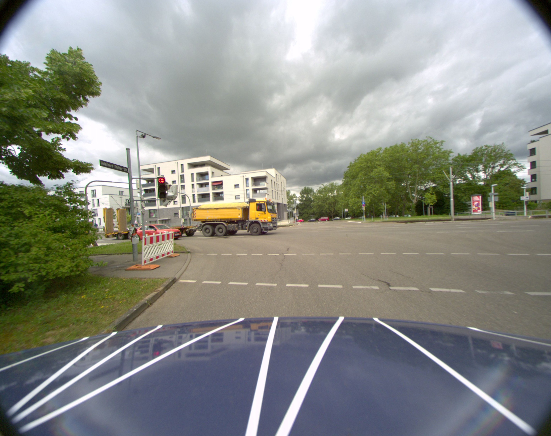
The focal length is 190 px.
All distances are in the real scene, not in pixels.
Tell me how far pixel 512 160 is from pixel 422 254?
5751cm

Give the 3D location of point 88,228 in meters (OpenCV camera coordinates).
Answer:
(-5.55, 0.26, 5.70)

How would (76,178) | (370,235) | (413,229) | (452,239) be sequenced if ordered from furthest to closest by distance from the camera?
(413,229)
(370,235)
(452,239)
(76,178)

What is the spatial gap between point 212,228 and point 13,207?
1365 centimetres

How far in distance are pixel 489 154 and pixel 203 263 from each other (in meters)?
59.2

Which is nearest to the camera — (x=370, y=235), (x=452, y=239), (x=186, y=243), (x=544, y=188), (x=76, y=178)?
(x=76, y=178)

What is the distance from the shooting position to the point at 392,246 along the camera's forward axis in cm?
892

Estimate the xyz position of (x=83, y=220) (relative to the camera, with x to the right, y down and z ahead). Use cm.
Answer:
(-566, 1, 567)

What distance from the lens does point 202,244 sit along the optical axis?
13.0 m

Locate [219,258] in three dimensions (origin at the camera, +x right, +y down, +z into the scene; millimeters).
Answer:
(-2388, 1635, 8160)

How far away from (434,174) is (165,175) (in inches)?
2675

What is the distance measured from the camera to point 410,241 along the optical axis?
9912 millimetres

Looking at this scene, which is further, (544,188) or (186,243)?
(544,188)

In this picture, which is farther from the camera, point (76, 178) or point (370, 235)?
point (370, 235)

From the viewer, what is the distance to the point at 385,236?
41.1 feet

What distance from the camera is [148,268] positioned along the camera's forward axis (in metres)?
6.86

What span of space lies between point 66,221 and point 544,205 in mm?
62623

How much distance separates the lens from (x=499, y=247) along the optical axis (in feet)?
24.9

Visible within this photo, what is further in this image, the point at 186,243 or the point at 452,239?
the point at 186,243

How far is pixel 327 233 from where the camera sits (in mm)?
16505

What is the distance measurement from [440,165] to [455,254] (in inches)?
1970

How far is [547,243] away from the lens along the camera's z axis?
26.0ft

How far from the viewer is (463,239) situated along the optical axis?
9.73 metres
